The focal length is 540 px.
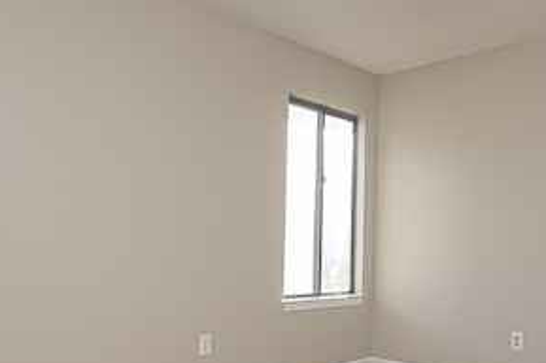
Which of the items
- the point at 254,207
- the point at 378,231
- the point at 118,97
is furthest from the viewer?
the point at 378,231

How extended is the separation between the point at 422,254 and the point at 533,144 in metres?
1.16

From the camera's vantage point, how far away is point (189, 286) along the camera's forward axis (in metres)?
3.27

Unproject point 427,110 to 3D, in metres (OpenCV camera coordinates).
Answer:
(1.24, -0.55, 4.24)

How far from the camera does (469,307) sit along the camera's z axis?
3736 millimetres

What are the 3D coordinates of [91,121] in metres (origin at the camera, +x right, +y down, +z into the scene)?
(-0.93, -0.29, 2.97)

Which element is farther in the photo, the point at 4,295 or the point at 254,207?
the point at 254,207

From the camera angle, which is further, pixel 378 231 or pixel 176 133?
pixel 378 231

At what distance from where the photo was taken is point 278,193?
380 cm

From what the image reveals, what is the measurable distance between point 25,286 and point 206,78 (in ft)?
5.26

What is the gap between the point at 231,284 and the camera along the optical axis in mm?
3477

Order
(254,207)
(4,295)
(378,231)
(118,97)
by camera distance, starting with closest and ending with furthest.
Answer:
1. (4,295)
2. (118,97)
3. (254,207)
4. (378,231)

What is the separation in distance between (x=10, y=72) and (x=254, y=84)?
1.50m

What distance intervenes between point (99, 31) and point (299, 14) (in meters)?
1.21

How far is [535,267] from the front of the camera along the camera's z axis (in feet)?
11.3

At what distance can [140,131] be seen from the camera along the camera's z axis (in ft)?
10.3

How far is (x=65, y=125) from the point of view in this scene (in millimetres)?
2881

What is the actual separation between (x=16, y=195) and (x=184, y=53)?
1.29 metres

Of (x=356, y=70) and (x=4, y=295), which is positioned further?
(x=356, y=70)

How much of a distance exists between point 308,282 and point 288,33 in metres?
1.81

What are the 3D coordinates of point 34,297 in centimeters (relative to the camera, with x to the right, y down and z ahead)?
(-115, 58, 270)

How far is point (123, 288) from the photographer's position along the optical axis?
2999 mm

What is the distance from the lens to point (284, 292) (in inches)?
151
